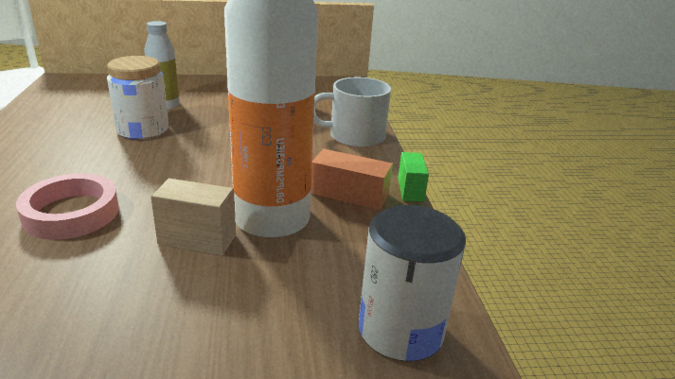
How far off is point (23, 206) from the bottle at (167, 60)? Tell me briefly.
It's about 14.3 inches.
What depth does the camera see point (261, 214) at? Tell me briefly.
Estimated at 21.7 inches.
distance camera the mug at (357, 111)
Tell me briefly.
That's 29.5 inches.
